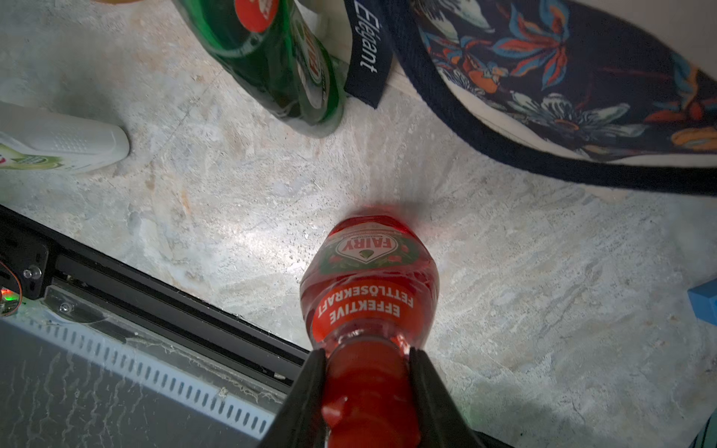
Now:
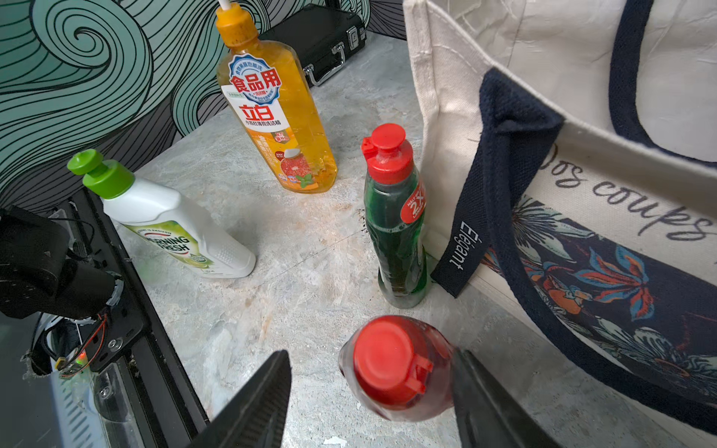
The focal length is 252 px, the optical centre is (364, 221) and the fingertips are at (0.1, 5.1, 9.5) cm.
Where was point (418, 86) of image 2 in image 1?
out of view
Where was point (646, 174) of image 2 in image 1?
out of view
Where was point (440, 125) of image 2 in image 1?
out of view
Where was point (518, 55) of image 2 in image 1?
out of view
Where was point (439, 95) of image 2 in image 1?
out of view
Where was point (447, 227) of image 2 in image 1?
[344, 13]
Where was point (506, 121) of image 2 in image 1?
out of view
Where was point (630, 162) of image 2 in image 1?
out of view
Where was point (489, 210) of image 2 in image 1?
out of view
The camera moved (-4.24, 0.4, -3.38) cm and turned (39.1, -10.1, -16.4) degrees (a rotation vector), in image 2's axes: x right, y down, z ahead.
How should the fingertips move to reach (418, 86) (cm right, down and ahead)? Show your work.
Match in image 1: out of view, so can't triangulate
Depth by eye ~ 16.7 cm
Right of the camera ~ 3.5 cm
Down from the camera ~ -8.3 cm
From the fingertips = (right, down, depth) - fingertips = (3.5, -8.3, 16.7) - (0.1, 5.1, 9.5) = (3.4, -13.4, 7.2) cm
Between the fingers? no
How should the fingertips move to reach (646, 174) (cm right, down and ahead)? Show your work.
Match in image 1: out of view, so can't triangulate
Depth by eye ~ 10.6 cm
Right of the camera = (x - centre x) * depth / focal length = (646 - 364) * 10.6 / 252 = 11.9 cm
Down from the camera = (y - centre y) * depth / focal length = (174 - 221) * 10.6 / 252 = -2.0 cm
From the fingertips = (right, down, depth) - fingertips = (11.9, -2.0, 10.6) - (0.1, 5.1, 9.5) = (11.8, -7.1, 1.1) cm
Between the fingers? no
